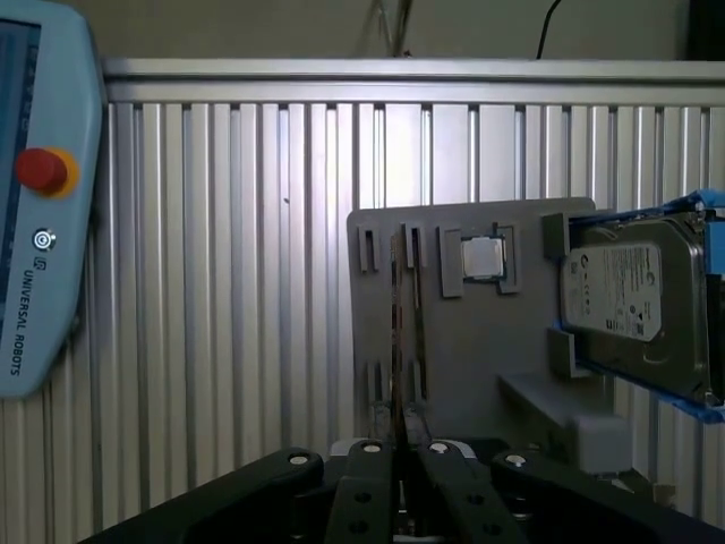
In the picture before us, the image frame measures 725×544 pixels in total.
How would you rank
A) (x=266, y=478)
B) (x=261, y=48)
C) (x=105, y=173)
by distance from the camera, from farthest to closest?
1. (x=261, y=48)
2. (x=105, y=173)
3. (x=266, y=478)

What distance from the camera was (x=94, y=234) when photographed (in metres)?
0.365

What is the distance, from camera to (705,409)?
225 millimetres

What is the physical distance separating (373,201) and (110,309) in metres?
0.234

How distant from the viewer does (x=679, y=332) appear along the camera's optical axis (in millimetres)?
235

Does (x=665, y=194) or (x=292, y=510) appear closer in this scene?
(x=292, y=510)

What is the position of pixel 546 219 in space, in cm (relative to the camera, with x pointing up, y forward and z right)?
(4.5, 35.3, 14.5)

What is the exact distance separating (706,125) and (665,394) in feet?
0.851

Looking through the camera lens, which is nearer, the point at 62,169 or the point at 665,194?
the point at 62,169

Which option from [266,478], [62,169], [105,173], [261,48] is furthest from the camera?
[261,48]

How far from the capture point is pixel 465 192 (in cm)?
36.8

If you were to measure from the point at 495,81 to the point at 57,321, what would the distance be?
0.391 m

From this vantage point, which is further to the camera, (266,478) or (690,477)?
(690,477)

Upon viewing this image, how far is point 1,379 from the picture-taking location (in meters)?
0.330

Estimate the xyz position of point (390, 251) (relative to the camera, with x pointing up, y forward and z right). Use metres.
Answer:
(0.021, 0.362, 0.022)

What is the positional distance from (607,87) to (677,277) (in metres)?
0.210

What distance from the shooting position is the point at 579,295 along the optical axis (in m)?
0.330

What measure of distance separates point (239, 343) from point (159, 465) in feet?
0.403

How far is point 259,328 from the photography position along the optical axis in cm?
36.9

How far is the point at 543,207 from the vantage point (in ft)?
1.191

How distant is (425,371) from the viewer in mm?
357

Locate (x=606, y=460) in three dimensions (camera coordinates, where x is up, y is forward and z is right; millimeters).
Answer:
(-96, 231, 127)

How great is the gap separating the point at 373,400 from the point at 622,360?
0.182 meters
